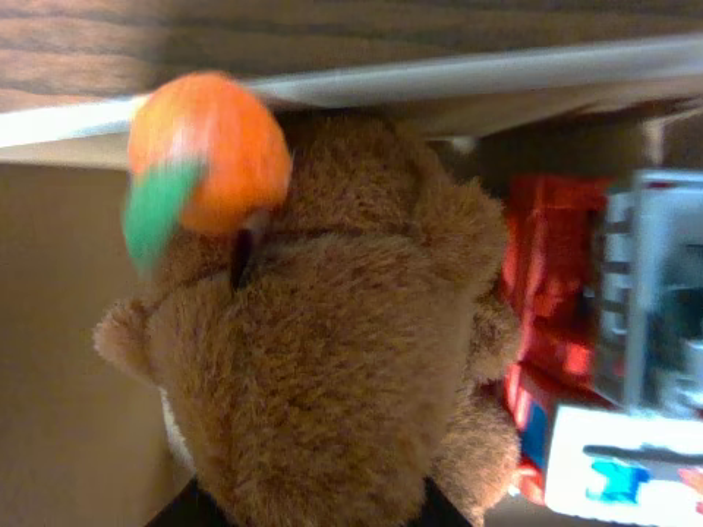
> The point at (12, 43) or the point at (608, 337), farther from camera?
The point at (12, 43).
> The point at (618, 356) or the point at (340, 234), farther from camera?
The point at (618, 356).
> Is the point at (355, 204) less than 3 centimetres from the camera?
No.
> If you measured straight from the point at (340, 413) to the point at (340, 234) with a ruler, what would you get? No need to be exact. Write numbers in words.
Three centimetres.
